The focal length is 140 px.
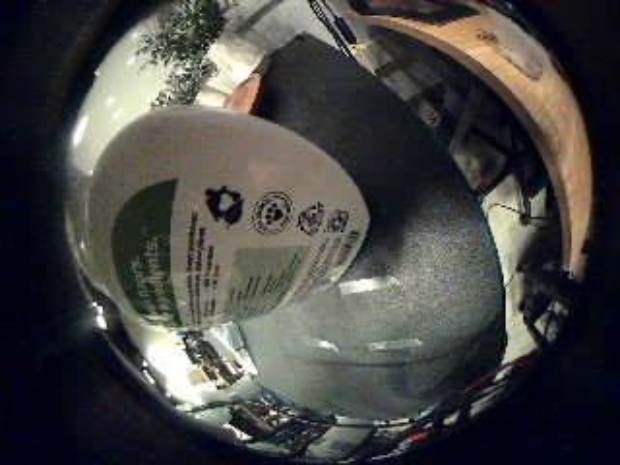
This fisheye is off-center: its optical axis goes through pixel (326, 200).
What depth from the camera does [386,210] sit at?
4.10 inches

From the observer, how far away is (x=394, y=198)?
103mm

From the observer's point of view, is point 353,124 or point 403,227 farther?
point 353,124

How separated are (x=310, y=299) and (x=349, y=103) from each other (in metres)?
0.201

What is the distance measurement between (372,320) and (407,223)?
0.275ft

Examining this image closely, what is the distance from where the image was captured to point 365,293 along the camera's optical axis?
0.101 m

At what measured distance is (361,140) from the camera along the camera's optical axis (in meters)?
0.123

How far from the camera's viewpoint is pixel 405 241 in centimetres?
9.4

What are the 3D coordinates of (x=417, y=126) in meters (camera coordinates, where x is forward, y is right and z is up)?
(0.099, 0.070, 0.056)

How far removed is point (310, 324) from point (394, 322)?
0.276 ft

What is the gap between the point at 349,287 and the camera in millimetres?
108

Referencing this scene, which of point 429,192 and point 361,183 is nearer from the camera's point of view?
point 429,192

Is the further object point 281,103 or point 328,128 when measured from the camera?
point 281,103

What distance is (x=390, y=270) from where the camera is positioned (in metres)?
0.095

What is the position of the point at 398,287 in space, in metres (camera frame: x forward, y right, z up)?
(0.090, 0.050, -0.067)

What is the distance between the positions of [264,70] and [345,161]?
345 mm

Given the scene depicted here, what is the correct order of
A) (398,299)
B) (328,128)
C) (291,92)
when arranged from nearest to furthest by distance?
(398,299), (328,128), (291,92)

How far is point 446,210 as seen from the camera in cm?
8.3

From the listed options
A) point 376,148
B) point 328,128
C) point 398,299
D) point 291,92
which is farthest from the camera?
point 291,92

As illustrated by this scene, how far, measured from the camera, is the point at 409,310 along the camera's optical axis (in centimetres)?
8.1

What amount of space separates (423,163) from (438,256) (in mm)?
67

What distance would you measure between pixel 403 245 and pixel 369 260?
29 mm

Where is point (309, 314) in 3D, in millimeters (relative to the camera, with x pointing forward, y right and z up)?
(121, -21, -119)
